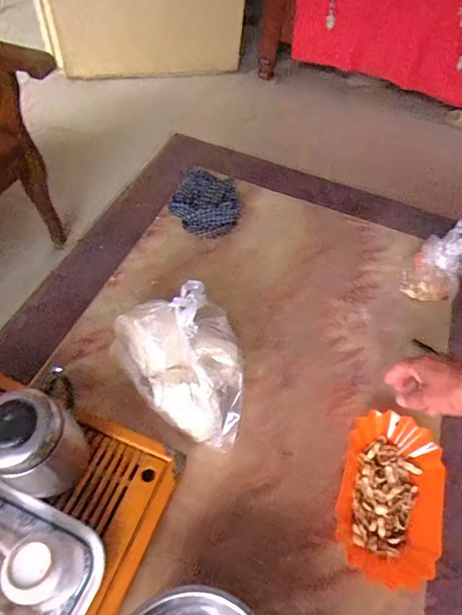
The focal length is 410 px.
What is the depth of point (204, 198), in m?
0.85
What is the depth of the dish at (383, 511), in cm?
55.9
